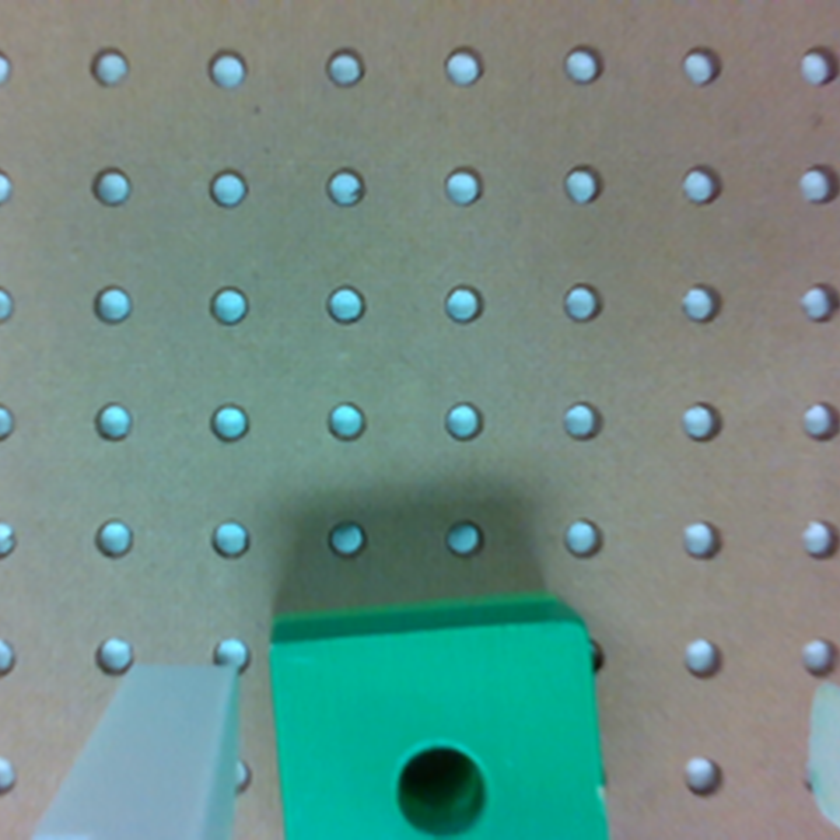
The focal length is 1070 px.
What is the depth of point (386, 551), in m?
0.231
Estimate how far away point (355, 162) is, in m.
0.231
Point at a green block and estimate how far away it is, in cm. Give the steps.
Location: (439, 719)
Opposite edges: (277, 740), (598, 714)
Size in pixels = √((598 - 277)² + (740 - 714)²) = 322 px
True size ≈ 5.9 cm
Depth = focal length × true size / size in pixels = 1070 × 5.9 / 322 = 19.6 cm
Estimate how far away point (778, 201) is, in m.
0.231
